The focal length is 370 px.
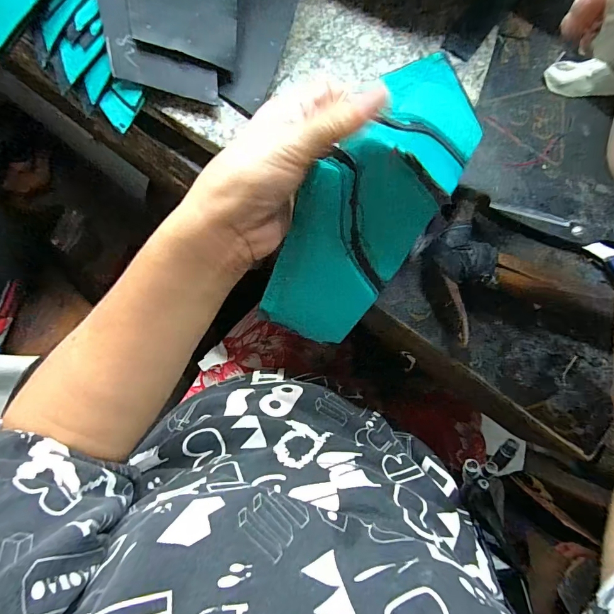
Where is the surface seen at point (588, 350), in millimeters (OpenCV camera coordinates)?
(223, 34, 296)

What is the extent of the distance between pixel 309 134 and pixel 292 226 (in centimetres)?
7.6

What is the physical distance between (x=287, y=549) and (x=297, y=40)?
1.175 ft

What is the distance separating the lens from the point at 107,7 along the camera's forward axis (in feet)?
0.834

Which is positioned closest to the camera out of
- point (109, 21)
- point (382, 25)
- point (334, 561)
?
point (334, 561)

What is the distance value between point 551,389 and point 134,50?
0.398 metres

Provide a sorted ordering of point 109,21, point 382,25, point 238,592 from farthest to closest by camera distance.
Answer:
point 382,25
point 109,21
point 238,592

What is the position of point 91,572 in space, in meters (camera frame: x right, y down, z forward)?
(-0.106, 0.130, 0.183)

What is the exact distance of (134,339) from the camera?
229 millimetres

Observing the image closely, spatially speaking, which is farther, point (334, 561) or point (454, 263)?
point (454, 263)

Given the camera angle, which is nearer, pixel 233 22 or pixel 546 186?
pixel 233 22

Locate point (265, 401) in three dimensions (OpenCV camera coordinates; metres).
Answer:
(-0.040, 0.090, 0.356)

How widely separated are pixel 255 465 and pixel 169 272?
0.545 feet

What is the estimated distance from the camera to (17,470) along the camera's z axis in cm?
20.2

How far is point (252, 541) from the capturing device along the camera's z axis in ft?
0.659

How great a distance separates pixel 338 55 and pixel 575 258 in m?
0.256

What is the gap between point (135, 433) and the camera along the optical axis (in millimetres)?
261

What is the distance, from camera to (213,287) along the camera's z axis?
0.229 meters

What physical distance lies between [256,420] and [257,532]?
0.128 m

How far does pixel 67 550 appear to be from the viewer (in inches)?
6.76

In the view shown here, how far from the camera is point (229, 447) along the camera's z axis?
12.92 inches

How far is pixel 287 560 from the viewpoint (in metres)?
0.206

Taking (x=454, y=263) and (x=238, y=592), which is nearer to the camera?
(x=238, y=592)
